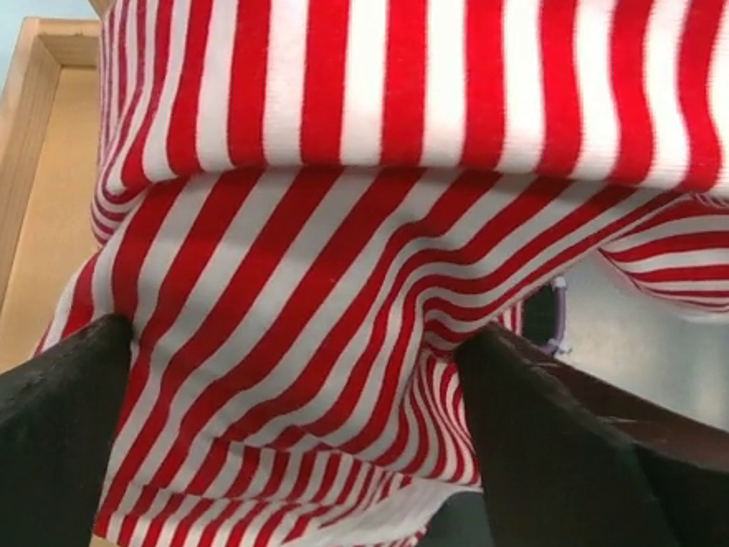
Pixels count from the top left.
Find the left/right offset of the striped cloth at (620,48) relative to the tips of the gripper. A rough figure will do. 51 millimetres to the right
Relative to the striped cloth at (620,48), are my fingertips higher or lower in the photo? lower
